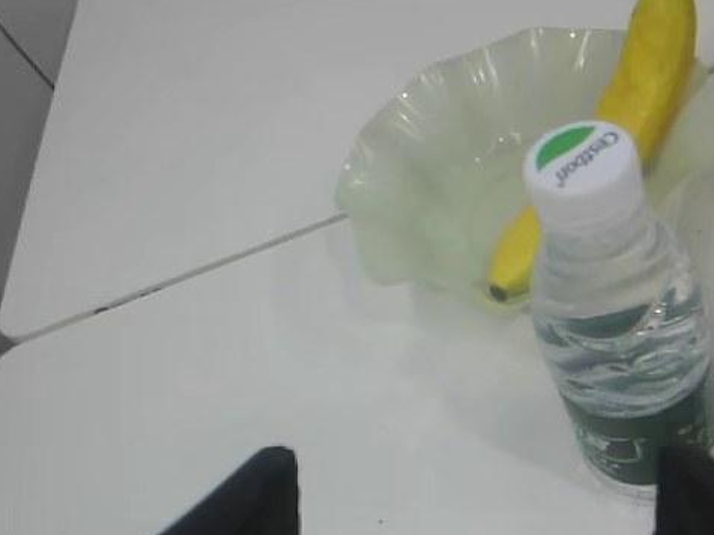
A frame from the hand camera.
estimated depth of the banana at (644, 93) (metres): 0.398
in-plane offset from the gripper axis to the banana at (644, 93) (metres; count right and down as positive): [0.093, -0.034]
gripper tip distance to the bottle at (617, 295) (metres): 0.119
